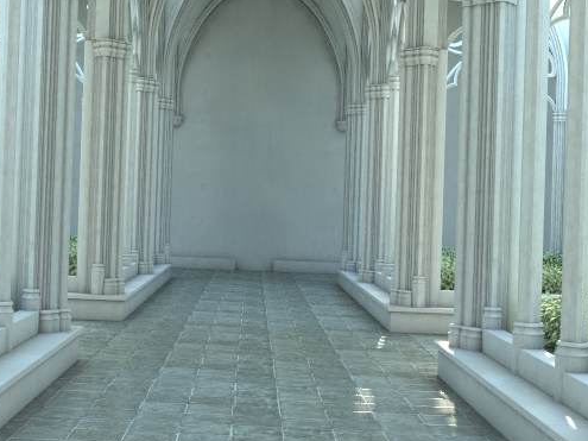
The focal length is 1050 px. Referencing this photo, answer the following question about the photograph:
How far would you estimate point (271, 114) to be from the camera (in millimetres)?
28071

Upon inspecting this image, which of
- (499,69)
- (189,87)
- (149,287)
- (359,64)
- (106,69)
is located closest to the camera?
(499,69)

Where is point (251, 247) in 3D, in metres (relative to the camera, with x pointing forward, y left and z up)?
(28.09, 1.15, -0.72)

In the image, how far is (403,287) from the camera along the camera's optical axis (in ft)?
50.6

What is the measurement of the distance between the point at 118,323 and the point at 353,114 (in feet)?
33.9

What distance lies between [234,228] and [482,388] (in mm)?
19166

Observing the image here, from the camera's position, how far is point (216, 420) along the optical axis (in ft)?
27.7

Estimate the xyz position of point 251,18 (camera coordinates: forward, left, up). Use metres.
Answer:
(28.01, 1.14, 5.40)

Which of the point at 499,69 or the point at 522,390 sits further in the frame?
the point at 499,69

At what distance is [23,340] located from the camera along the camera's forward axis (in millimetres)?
9774

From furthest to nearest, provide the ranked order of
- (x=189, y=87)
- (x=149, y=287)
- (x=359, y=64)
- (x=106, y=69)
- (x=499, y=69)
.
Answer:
(x=189, y=87) > (x=359, y=64) > (x=149, y=287) > (x=106, y=69) > (x=499, y=69)

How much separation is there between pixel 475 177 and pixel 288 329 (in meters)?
4.91

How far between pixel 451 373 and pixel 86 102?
7292mm

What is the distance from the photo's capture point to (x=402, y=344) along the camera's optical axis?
1387 centimetres

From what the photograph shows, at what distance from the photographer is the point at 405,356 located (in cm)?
1275

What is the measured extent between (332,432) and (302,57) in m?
20.7

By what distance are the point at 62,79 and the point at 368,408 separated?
178 inches

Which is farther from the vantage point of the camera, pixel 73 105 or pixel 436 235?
pixel 436 235

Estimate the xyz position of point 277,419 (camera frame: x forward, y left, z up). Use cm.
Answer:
(862, 14, -161)

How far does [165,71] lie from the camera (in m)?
23.2

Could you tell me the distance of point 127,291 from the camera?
15781mm

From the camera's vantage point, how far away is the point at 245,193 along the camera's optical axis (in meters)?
28.1

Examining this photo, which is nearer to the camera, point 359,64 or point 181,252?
point 359,64
